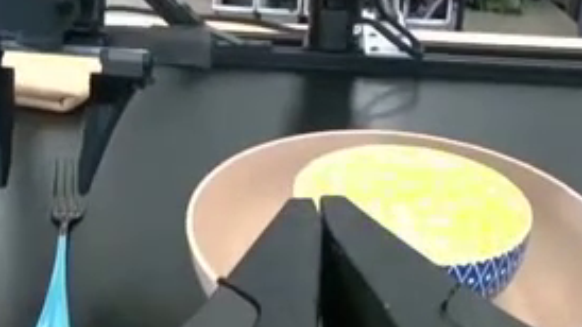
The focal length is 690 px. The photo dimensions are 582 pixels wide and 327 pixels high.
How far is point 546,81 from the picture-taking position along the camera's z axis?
708 mm

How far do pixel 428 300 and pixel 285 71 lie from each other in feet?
2.133

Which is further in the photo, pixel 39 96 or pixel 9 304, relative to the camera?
pixel 39 96

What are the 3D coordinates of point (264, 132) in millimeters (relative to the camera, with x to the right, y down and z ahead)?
(-23, -26, 572)

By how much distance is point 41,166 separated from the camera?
50.2 centimetres

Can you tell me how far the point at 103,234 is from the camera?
16.77 inches

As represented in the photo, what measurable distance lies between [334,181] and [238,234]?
0.201 feet

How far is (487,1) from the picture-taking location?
3.482 meters

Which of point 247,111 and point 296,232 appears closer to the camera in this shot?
point 296,232

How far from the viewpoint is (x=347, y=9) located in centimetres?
70.8

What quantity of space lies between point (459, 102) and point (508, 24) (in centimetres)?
278.0

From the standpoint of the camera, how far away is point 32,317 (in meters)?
0.354

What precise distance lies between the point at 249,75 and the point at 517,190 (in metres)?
0.389

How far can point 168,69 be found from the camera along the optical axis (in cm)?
70.5

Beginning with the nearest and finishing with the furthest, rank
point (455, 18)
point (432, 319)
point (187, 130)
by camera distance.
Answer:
point (432, 319)
point (187, 130)
point (455, 18)

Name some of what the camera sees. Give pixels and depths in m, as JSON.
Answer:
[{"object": "table", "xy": [415, 96], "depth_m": 0.662}]

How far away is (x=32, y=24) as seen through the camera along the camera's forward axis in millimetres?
333

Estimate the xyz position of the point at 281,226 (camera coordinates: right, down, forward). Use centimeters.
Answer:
(-0.1, 0.8, 9.3)
